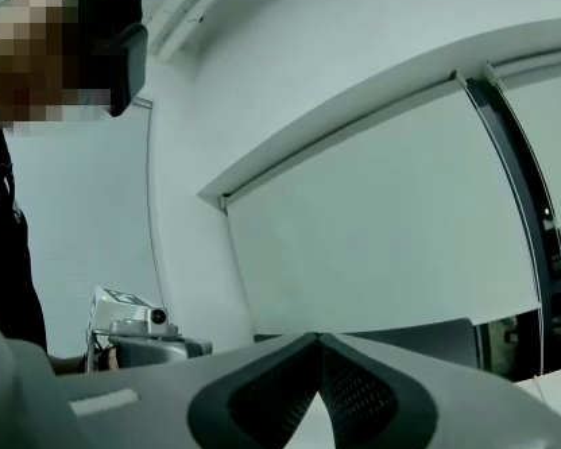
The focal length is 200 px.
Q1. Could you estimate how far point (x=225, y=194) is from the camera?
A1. 111.2 cm.

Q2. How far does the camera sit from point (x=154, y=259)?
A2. 84.0 cm.

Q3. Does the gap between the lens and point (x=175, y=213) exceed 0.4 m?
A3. Yes.

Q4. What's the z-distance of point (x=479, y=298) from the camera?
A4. 38.1 cm.

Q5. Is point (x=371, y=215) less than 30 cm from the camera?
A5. No.

